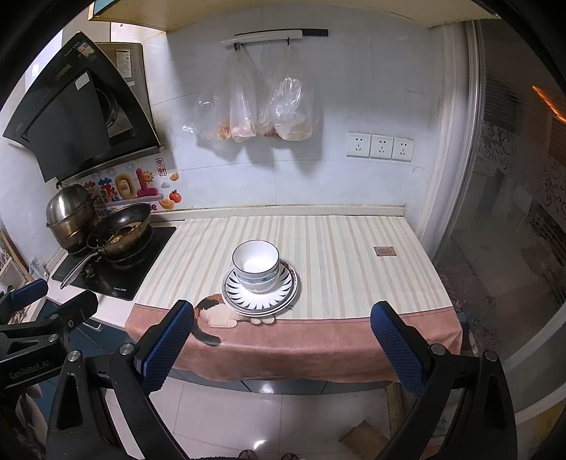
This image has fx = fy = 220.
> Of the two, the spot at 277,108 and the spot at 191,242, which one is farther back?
spot at 191,242
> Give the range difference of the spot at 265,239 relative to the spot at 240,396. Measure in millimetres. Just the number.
-186
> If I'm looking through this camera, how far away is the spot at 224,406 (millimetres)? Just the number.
912
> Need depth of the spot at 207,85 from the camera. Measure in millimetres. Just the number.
578
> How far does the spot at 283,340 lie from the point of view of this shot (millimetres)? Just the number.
480
